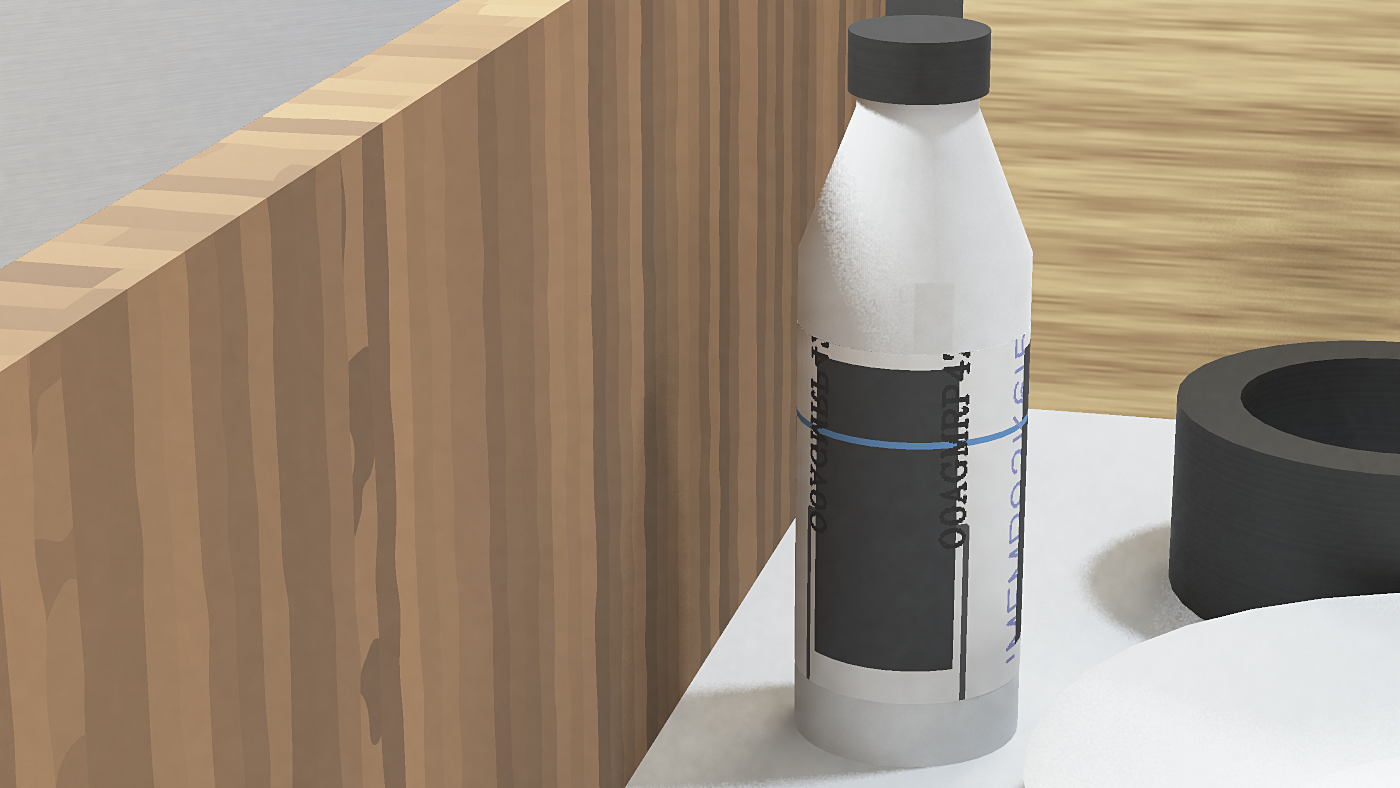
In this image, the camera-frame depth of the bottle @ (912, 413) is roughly sixty-five centimetres.
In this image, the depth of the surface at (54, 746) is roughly thirty-eight centimetres.
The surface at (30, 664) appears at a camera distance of thirty-seven centimetres.
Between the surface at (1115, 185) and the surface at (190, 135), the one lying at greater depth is the surface at (190, 135).
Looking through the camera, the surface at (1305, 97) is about one hundred fourteen centimetres away.
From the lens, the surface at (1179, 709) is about sixty-six centimetres away.
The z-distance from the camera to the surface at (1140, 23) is one hundred fifteen centimetres.
